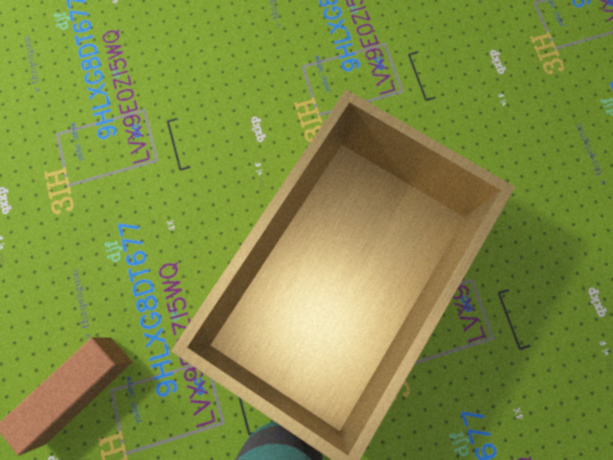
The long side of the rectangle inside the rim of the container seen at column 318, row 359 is 148 mm.
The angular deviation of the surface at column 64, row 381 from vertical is 90 deg.
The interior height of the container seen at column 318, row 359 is 60 mm.
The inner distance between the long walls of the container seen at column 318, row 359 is 89 mm.
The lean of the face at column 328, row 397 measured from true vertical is 90 deg.
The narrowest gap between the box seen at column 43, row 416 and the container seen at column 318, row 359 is 40 mm.
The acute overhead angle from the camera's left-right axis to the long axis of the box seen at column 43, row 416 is 44 deg.
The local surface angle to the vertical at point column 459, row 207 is 1 deg.
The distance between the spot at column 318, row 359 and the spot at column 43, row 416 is 150 mm.
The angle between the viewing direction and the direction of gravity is 12 deg.
